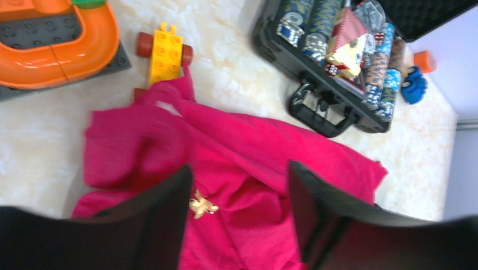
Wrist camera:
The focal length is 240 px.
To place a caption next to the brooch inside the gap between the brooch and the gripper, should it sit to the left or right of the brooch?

Right

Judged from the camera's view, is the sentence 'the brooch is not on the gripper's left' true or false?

False

